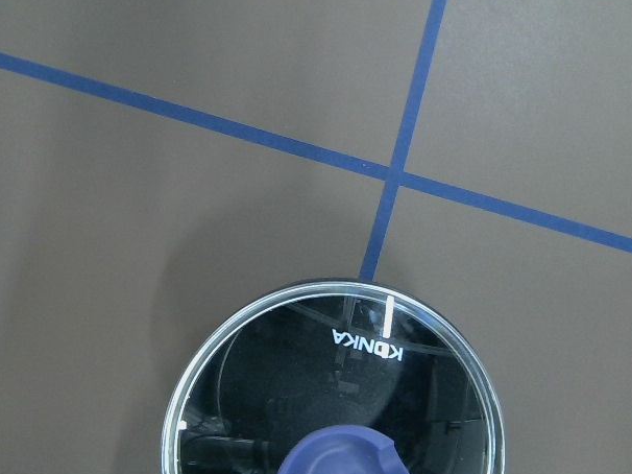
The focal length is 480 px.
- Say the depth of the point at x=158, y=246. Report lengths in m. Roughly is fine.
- 0.33 m.
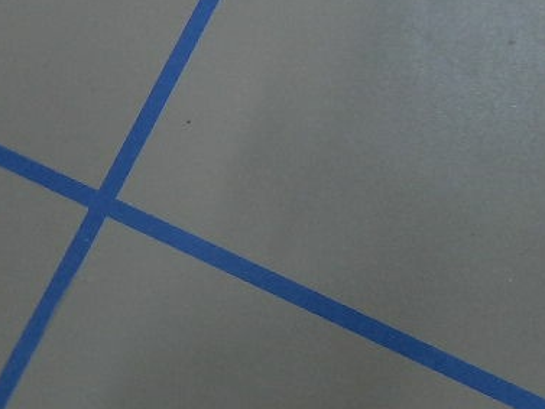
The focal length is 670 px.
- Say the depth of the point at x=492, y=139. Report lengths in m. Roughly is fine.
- 0.33 m.
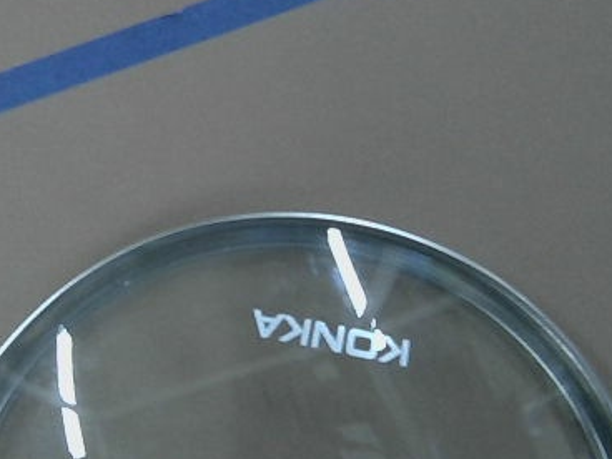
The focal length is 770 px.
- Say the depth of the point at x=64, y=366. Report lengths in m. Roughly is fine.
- 0.19 m.
